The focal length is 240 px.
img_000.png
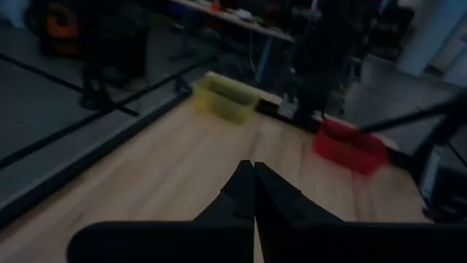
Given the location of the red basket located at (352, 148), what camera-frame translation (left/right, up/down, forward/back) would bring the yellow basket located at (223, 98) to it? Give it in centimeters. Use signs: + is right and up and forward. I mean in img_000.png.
[34.4, -13.9, -5.1]
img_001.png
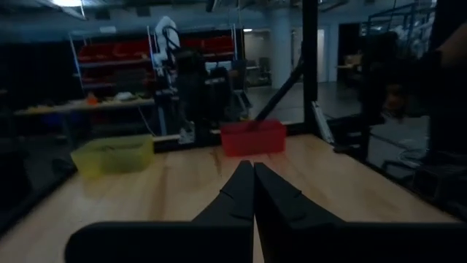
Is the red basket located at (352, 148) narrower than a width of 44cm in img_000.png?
yes
